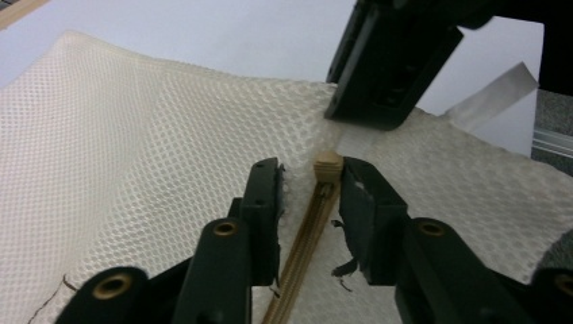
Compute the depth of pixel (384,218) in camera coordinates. approx. 0.072 metres
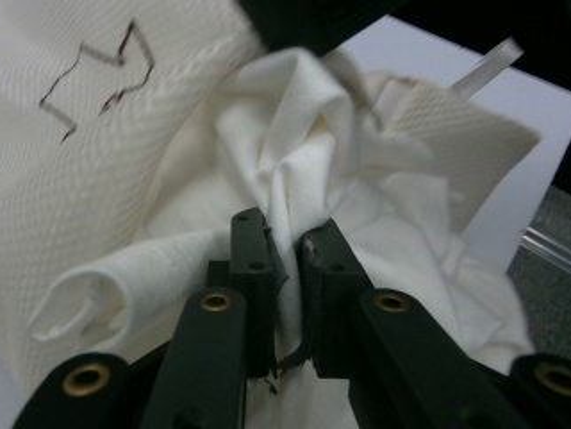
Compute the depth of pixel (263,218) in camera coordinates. approx. 0.098 metres
